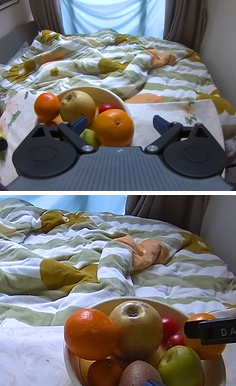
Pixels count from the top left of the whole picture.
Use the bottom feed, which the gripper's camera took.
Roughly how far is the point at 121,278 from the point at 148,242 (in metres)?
0.342

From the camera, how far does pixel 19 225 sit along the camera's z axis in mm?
941

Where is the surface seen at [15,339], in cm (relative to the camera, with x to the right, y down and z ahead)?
(-13.0, 6.2, 29.5)

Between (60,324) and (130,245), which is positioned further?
(130,245)

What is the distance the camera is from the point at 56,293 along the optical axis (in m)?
0.664

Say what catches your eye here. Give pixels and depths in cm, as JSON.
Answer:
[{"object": "cream bowl", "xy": [214, 376], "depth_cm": 27.6}, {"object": "small mandarin", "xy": [104, 375], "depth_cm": 24.1}, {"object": "green apple", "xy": [181, 370], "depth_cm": 24.7}, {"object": "pale floral cloth", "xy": [14, 360], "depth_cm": 26.8}, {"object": "large orange", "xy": [91, 334], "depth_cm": 23.6}, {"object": "kiwi", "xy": [136, 383], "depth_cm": 22.4}]

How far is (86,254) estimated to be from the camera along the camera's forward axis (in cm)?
84.8

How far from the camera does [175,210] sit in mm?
1426

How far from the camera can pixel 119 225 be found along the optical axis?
45.03 inches

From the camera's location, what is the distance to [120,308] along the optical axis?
0.947 feet

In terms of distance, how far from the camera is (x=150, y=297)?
2.475ft

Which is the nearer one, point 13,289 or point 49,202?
point 13,289

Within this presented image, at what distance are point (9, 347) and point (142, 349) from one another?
0.161m

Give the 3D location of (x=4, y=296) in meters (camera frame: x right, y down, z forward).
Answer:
(-0.302, 0.012, 0.622)

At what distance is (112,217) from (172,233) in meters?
0.311

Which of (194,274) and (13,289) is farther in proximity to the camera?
(194,274)

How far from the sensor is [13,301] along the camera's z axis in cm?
61.6
